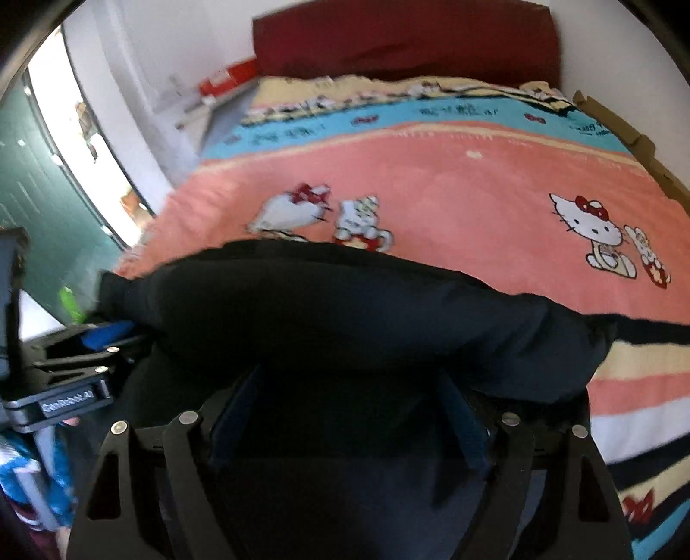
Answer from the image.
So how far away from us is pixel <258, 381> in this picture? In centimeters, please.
10.4

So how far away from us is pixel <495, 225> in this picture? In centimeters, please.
33.6

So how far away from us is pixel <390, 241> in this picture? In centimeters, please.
35.4

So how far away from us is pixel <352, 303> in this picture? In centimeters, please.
10.6

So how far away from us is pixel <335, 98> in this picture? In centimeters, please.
82.5

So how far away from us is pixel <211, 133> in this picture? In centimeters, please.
98.0

